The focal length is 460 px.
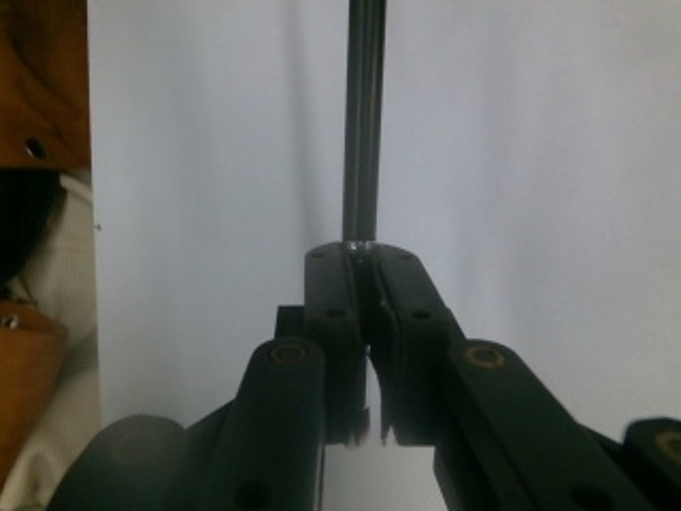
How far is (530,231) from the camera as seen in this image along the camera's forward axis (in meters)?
0.177

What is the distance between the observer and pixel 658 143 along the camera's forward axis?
176mm

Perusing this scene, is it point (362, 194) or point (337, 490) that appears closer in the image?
point (362, 194)

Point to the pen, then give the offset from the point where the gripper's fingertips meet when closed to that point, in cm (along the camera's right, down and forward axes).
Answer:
(362,128), offset (0.1, -2.7, -3.5)

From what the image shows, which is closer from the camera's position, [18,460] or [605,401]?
[605,401]

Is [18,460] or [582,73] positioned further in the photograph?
[18,460]

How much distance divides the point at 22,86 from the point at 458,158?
267 mm

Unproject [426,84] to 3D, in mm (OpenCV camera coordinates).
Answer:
(33, -67, 182)

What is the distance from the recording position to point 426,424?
0.078 metres

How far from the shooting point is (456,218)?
17.9cm

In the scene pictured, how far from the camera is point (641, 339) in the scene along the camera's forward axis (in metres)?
0.172

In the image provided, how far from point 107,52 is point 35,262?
0.139 meters

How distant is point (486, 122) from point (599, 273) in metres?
0.070

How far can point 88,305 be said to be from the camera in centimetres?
26.6

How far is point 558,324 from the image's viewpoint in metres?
0.174

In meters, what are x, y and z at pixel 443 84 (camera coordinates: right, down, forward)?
(0.040, -0.067, 0.182)

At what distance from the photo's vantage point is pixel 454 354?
0.071 meters

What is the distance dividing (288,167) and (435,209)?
60 mm
